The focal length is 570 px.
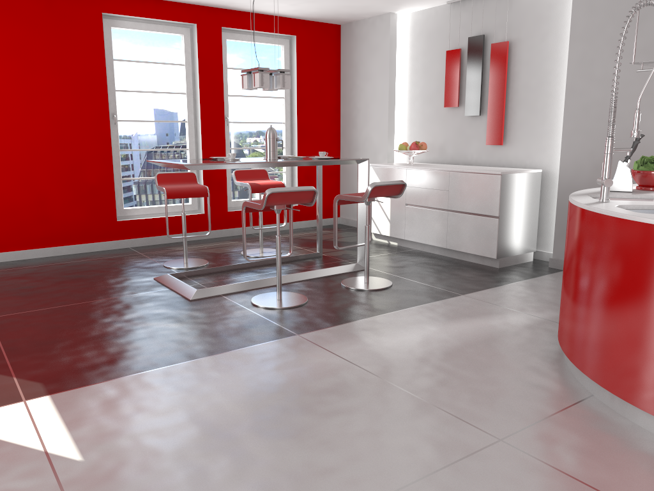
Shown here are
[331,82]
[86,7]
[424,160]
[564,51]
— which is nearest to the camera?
[564,51]

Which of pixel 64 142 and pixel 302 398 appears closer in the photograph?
pixel 302 398

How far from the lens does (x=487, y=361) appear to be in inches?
121

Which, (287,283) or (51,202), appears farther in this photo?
(51,202)

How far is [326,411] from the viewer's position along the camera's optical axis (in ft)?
8.25

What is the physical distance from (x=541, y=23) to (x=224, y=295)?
3824mm

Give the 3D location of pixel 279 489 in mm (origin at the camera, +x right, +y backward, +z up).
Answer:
(-165, -1961, -844)

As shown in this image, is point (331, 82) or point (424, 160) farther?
point (331, 82)

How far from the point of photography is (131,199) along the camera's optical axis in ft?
20.5

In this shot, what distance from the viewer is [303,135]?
7264 mm

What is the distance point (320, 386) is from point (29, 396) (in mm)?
1371

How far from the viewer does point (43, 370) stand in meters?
2.95

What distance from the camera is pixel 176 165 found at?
416cm

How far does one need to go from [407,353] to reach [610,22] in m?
3.32

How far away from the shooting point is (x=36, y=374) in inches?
114

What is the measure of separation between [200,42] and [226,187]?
64.3 inches

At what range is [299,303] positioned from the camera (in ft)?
13.4

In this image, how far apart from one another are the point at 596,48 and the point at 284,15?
3.59m

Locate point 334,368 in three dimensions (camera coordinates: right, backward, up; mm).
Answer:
(39, -2975, -646)

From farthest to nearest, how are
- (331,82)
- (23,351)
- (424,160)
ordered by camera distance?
(331,82) > (424,160) > (23,351)

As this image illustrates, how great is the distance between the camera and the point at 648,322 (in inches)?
89.3

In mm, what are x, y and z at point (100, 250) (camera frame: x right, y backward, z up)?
(-2394, -5988, -57)

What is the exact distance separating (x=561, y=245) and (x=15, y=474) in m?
4.56
